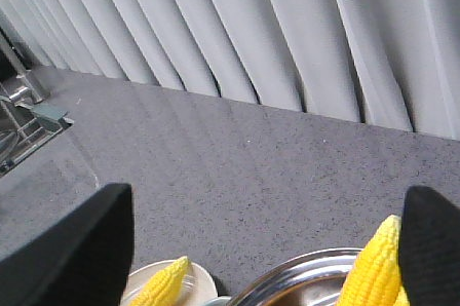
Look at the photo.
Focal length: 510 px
Estimate the gripper-frame move that brings the fingertips to the standing cob at (358,297). Reply in plain English. Answer: From the current fingertip position, the standing cob at (358,297) is reached by moving 0.07 metres to the right, 0.21 metres down and 0.20 metres forward.
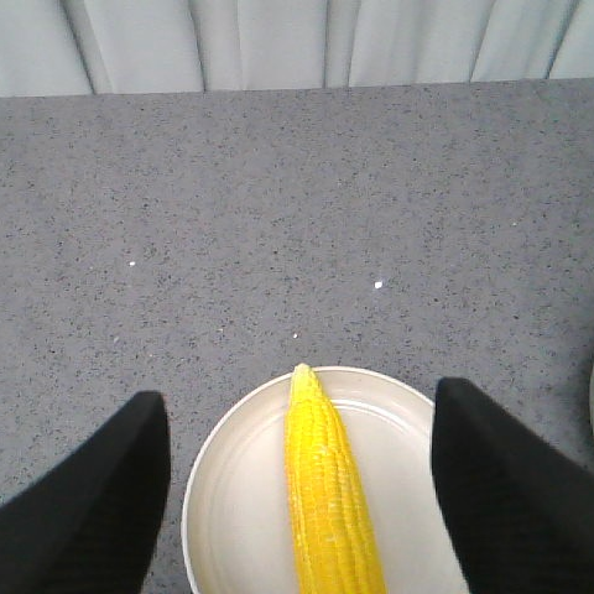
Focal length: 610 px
Estimate the gripper-frame move that brings the fingertips to the white plate at (244,496). Reply in plain English. Answer: From the current fingertip position, the white plate at (244,496) is reached by moving 0.03 metres to the left, 0.22 metres down and 0.23 metres forward.
